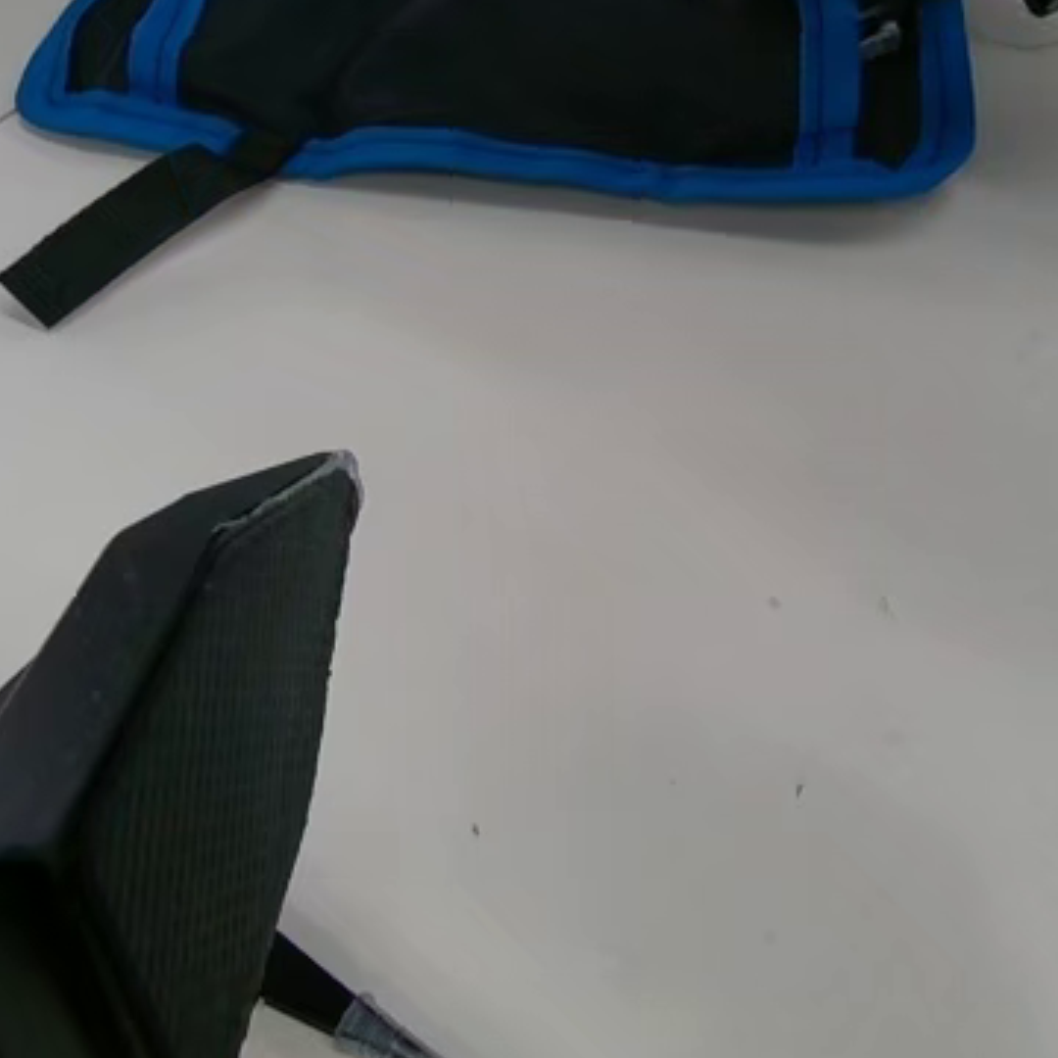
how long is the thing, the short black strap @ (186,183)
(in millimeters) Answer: 63 mm.
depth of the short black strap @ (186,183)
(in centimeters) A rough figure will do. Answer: 25 cm.
